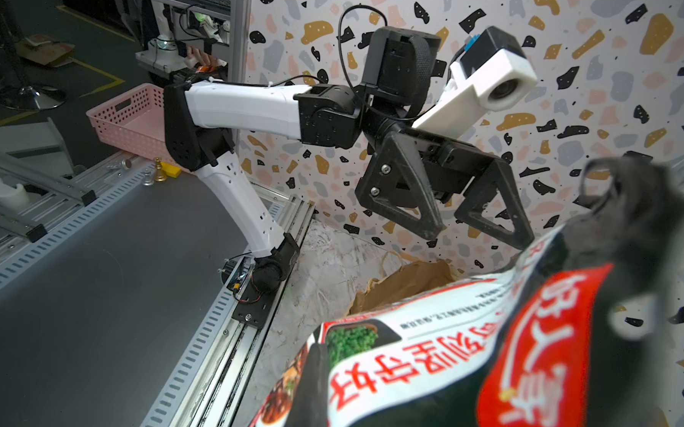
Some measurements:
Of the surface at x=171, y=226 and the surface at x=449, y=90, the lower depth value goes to the surface at x=449, y=90.
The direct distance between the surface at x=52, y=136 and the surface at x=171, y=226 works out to 1.207 metres.
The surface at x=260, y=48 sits 0.596 metres from the camera.
